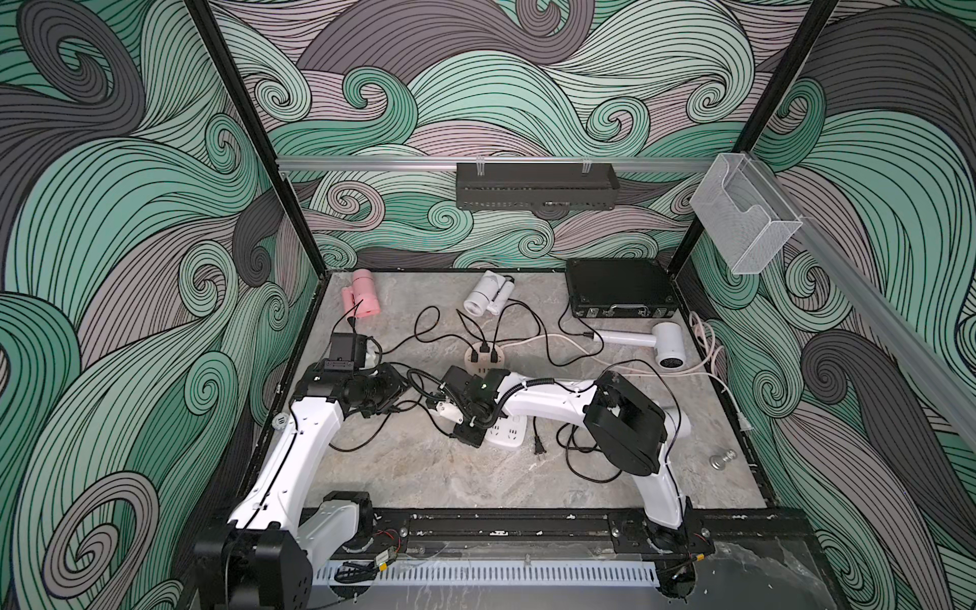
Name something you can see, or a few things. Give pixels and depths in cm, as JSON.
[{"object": "black base rail", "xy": [579, 533], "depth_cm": 75.9}, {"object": "black corner frame post", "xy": [684, 254], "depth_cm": 119.2}, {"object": "black left corner post", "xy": [286, 189], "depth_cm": 101.5}]
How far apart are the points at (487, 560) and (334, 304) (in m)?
0.803
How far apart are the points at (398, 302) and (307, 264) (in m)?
0.323
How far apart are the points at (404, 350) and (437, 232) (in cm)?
39.0
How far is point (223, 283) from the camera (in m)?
0.814
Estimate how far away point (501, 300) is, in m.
1.119
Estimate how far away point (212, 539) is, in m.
0.384
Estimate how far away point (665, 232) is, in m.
1.168
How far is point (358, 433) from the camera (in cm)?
88.6
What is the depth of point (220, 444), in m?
0.802
